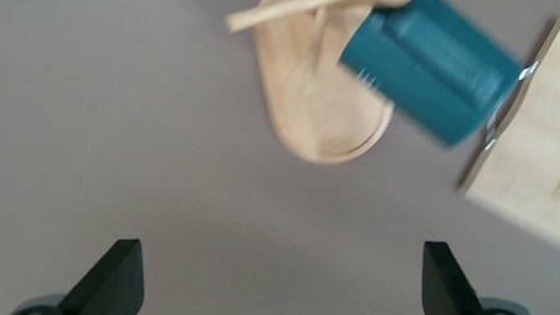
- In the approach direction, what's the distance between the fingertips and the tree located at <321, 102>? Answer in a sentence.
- In the gripper's forward direction, the gap from the tips to the tree located at <321, 102> measures 36.9 centimetres.
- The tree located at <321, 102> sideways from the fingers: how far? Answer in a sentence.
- To line the gripper up with the tree located at <321, 102>, it needs to move 2.0 centimetres to the right.
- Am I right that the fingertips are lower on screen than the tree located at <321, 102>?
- Yes.
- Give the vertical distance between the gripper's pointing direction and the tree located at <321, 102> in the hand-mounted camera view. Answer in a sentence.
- The TCP, moving up or down in the tool frame to center on the tree located at <321, 102>, needs to go 1.5 centimetres up.
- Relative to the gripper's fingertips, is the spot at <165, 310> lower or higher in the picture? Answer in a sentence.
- The spot at <165, 310> is lower in the picture.
